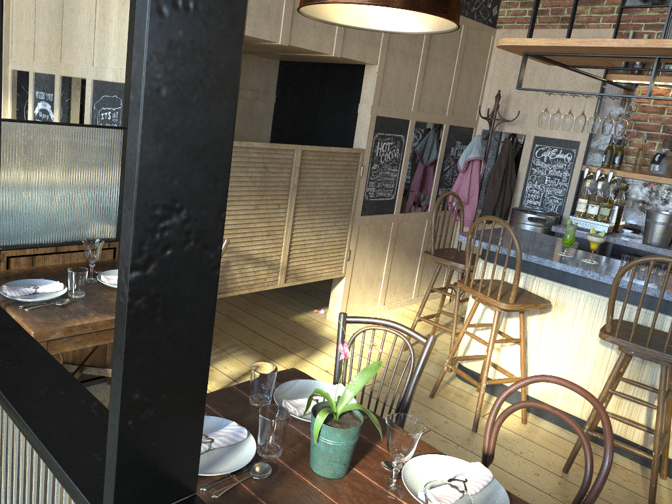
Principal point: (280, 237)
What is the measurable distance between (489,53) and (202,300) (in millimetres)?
5504

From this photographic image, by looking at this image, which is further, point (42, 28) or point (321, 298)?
point (321, 298)

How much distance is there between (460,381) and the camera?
3853mm

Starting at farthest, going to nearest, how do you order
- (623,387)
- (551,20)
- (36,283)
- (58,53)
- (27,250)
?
(551,20)
(58,53)
(623,387)
(27,250)
(36,283)

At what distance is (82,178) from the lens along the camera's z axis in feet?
9.54

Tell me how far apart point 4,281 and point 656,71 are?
345 centimetres

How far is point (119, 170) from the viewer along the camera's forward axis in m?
3.04

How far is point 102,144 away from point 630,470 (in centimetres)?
324

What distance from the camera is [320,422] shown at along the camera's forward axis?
145 cm

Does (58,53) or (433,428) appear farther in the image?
(58,53)

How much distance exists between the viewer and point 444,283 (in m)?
5.66

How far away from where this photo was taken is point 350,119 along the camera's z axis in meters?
5.69

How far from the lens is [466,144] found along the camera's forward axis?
531 centimetres

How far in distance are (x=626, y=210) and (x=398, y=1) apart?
4.18m

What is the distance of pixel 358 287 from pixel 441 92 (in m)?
1.76

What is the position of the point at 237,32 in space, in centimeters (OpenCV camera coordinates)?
(-2, -9, 26)

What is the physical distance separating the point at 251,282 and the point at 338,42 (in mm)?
1696

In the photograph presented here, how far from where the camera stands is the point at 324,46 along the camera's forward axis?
149 inches

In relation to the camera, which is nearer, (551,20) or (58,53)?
(58,53)

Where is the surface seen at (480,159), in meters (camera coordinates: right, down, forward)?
(1.70, -0.66, 4.95)

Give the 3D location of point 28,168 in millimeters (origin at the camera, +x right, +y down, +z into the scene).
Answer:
(-1187, -323, 2716)

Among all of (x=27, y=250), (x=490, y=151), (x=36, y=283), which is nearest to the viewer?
(x=36, y=283)

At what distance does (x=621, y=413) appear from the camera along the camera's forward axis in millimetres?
3155
